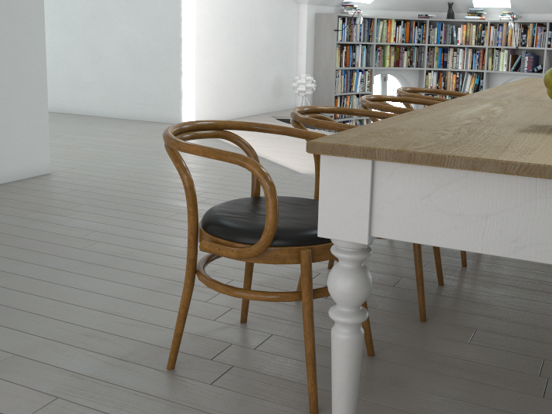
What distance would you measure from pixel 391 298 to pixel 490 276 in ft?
1.80

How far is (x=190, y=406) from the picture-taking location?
1.93m

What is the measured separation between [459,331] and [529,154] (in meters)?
1.27

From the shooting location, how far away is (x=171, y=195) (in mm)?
4352

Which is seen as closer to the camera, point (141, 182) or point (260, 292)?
point (260, 292)

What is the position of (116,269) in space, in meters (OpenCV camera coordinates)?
(-0.69, 0.27, 3.00)

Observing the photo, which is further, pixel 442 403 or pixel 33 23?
pixel 33 23

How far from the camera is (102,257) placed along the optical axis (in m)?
3.15

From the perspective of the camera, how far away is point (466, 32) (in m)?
10.5

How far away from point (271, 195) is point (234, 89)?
671cm

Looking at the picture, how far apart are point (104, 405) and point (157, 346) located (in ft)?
1.22

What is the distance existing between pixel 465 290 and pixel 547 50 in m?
8.17

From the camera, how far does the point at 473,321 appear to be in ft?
8.25

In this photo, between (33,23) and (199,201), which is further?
(33,23)

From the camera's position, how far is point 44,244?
131 inches

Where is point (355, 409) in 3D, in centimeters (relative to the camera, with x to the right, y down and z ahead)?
(18, 45, 155)

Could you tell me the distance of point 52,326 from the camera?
7.95ft

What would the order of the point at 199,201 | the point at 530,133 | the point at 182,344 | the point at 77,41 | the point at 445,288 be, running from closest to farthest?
1. the point at 530,133
2. the point at 182,344
3. the point at 445,288
4. the point at 199,201
5. the point at 77,41

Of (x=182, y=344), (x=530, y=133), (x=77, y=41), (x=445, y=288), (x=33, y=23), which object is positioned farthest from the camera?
(x=77, y=41)

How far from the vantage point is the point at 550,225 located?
1.23 metres

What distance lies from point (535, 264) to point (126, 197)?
7.98ft

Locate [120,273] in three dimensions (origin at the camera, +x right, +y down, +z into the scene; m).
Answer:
(-0.66, 0.28, 2.95)

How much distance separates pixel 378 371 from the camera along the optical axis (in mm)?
2139
